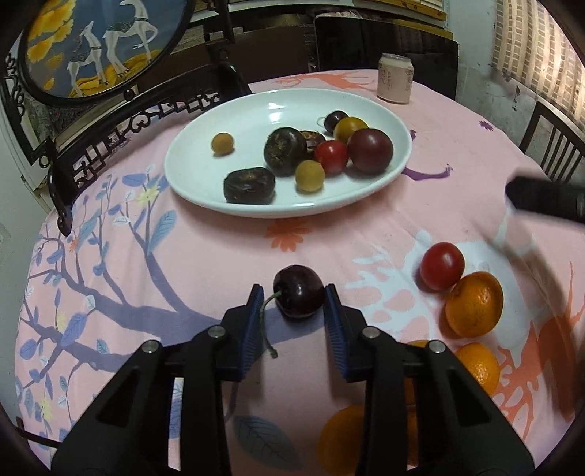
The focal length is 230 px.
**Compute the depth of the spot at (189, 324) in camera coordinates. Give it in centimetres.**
Maybe 12.7 centimetres.

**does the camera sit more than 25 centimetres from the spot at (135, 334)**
no

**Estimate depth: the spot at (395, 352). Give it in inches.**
About 2.5 inches.

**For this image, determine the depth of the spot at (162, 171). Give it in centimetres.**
That's 24.3 centimetres.

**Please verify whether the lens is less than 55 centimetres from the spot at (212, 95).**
yes

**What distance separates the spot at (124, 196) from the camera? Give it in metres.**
0.220 metres, roughly.

